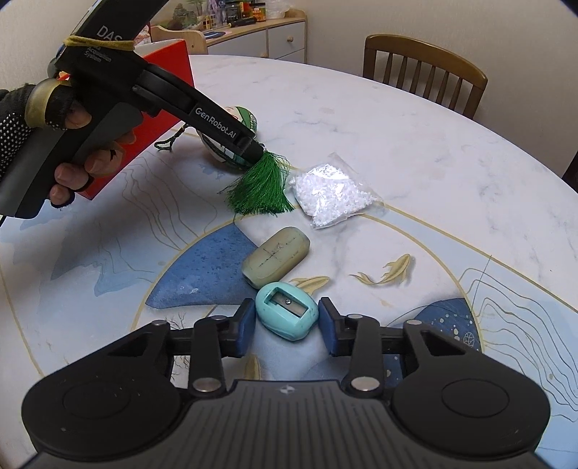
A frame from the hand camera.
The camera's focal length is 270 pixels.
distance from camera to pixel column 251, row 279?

That's 16.9 cm.

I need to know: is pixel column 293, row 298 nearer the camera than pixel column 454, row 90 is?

yep

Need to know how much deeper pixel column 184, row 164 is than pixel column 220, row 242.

That's about 5.8 cm.

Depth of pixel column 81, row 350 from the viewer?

About 14.5 cm from the camera.

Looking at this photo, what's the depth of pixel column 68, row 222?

The camera is 21.9 cm from pixel column 68, row 222.

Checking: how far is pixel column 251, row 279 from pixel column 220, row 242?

About 4.9 cm apart.

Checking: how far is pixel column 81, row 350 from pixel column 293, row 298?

I'd say 16.3 cm.

